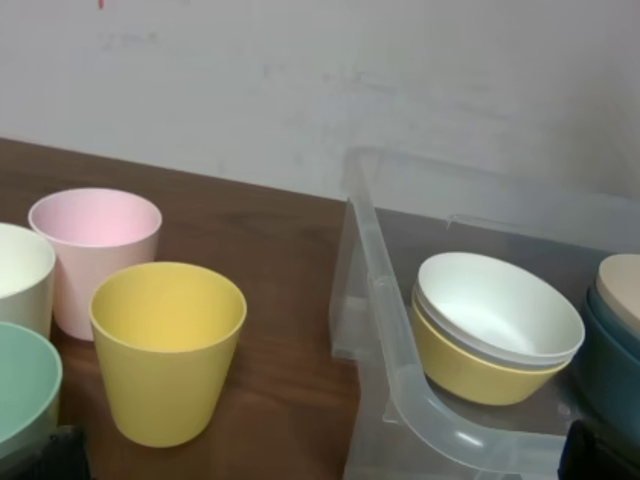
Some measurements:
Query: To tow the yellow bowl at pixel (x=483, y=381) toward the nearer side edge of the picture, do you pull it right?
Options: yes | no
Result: yes
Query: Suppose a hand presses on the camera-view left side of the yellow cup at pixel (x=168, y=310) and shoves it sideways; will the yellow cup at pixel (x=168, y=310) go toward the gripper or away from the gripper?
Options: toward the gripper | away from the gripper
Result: toward the gripper
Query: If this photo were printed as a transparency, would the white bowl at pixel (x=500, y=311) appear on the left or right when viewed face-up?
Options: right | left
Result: right
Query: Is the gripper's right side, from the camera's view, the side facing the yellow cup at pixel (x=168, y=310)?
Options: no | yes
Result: no
